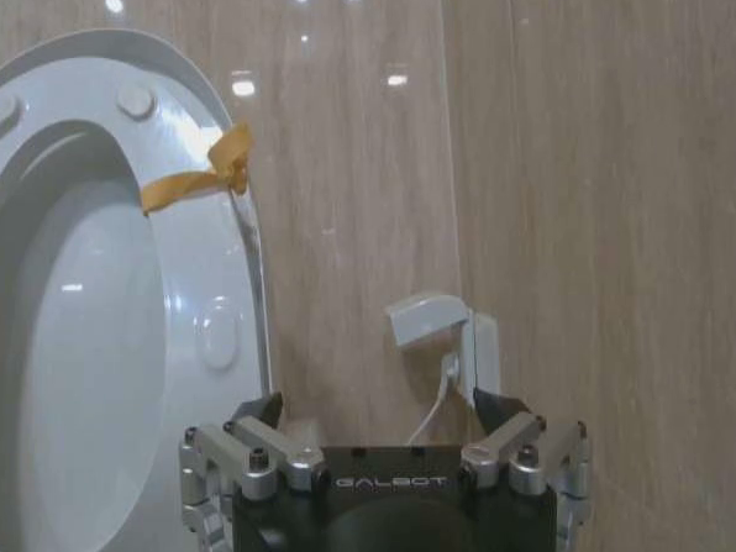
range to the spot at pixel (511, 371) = 20.7 in.
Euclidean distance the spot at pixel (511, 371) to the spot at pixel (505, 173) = 7.7 in.
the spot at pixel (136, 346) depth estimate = 15.5 in.
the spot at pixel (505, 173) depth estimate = 20.3 in.
